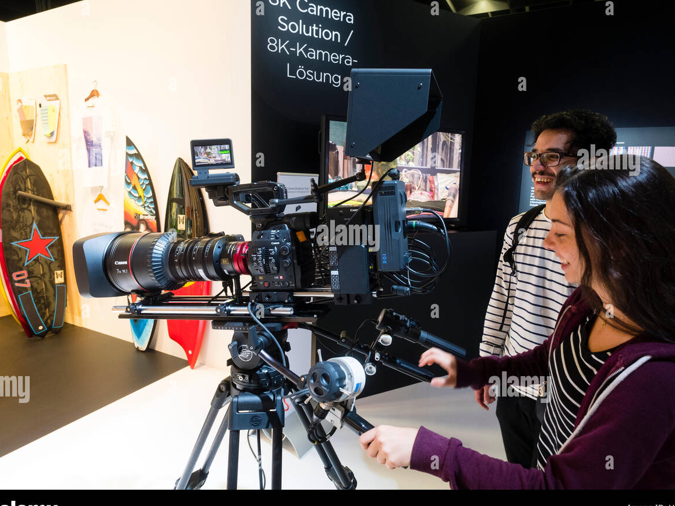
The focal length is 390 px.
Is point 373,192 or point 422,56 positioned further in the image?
point 422,56

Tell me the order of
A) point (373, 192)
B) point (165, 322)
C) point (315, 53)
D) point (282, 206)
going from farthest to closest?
1. point (165, 322)
2. point (315, 53)
3. point (282, 206)
4. point (373, 192)

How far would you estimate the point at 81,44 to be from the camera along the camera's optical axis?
10.5ft

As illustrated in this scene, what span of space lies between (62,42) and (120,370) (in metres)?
2.69

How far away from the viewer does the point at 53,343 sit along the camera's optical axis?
10.7ft

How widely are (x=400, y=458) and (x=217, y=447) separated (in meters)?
0.93

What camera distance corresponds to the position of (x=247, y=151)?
8.17 ft

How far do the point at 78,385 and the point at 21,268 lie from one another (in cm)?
136

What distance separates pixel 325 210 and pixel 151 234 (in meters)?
0.60

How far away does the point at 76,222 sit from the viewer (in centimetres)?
351

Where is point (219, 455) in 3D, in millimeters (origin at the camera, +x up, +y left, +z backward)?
(-1027, 599, -1984)

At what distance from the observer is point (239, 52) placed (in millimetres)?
2450

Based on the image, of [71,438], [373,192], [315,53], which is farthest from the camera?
[315,53]

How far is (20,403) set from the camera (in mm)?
2432

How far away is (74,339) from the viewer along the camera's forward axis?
3395 millimetres

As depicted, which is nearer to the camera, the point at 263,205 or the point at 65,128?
the point at 263,205

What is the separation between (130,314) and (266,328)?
48 cm

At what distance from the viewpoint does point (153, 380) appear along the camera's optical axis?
277 centimetres

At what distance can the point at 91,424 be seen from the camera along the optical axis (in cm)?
225

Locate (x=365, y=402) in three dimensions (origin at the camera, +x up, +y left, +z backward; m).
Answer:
(-1.01, -0.19, -2.62)

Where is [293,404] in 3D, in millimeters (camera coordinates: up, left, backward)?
(-483, 139, -1243)

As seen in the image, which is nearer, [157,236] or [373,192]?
[373,192]

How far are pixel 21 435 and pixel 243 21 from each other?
2.63 meters
